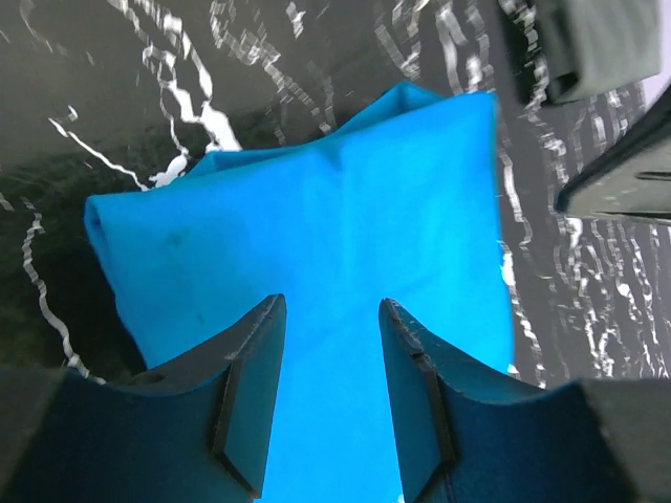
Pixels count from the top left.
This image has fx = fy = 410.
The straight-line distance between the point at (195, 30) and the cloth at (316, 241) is 115mm.
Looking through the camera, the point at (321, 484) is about 187mm away.
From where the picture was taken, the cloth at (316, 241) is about 192mm away.
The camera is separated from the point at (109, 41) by 170mm.
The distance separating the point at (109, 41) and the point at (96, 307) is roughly 112mm.
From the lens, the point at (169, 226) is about 149mm away.
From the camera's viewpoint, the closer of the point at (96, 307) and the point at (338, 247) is the point at (96, 307).
